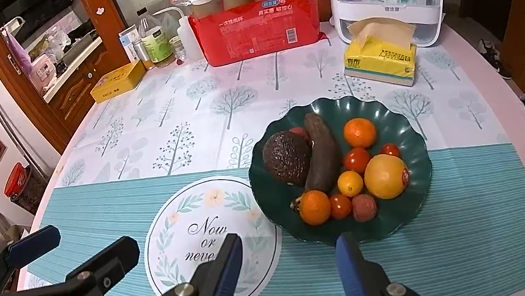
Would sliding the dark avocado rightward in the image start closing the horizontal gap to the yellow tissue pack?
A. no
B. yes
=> B
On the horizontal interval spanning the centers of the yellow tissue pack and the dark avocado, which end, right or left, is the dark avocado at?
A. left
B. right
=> A
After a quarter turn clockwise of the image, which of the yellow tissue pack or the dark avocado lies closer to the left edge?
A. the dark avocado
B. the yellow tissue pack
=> A
